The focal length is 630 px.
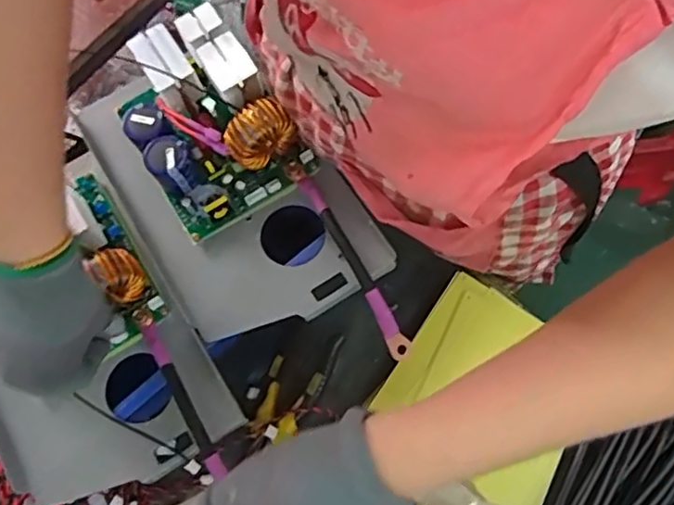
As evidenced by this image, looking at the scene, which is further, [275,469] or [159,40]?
[159,40]

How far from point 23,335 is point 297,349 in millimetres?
234

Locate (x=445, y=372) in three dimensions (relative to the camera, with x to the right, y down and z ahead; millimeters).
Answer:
(92, 103, 536)

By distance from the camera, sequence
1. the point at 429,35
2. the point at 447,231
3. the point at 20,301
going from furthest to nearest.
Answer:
the point at 447,231
the point at 20,301
the point at 429,35

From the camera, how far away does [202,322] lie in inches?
19.85

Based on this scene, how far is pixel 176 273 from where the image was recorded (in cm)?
51.9

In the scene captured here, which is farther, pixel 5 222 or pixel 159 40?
pixel 159 40

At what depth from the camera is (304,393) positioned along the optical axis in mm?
546

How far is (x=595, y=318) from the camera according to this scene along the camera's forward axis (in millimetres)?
312

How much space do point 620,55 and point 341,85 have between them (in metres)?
0.187

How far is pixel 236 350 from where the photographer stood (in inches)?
22.95

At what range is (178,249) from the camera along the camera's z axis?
0.527 metres

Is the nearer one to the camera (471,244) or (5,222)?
(5,222)

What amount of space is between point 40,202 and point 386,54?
0.732 feet

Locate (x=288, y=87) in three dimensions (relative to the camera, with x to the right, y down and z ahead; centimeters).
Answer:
(-3.5, -11.9, 45.7)

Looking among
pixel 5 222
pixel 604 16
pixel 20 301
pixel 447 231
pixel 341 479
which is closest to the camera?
pixel 604 16

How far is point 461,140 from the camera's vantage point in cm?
27.3

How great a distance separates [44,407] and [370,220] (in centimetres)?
28.9

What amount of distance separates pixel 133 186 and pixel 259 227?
113mm

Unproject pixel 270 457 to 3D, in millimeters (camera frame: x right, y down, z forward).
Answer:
(-32, 99, 304)

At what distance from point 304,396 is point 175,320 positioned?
129 millimetres

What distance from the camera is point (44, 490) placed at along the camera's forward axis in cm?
47.3

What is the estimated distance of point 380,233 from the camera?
513mm
